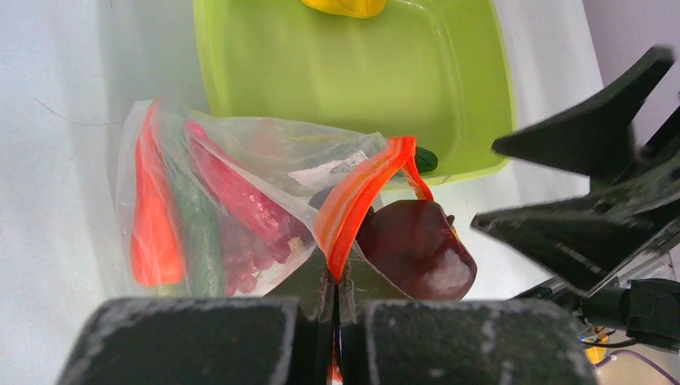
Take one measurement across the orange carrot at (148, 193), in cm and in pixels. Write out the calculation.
Physical span: about 13.1 cm
Edges: (141, 130), (160, 284)
Apparent span = sqrt((160 - 141)^2 + (284 - 130)^2) = 155 px
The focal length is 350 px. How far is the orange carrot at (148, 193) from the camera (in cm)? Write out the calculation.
Distance from the camera = focal length * physical span / apparent span = 350 * 13.1 / 155 = 29.6 cm
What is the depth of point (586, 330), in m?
0.533
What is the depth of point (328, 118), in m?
0.396
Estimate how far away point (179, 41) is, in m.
0.336
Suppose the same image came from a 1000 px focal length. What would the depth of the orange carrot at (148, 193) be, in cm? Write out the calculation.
Distance from the camera = focal length * physical span / apparent span = 1000 * 13.1 / 155 = 84.5 cm
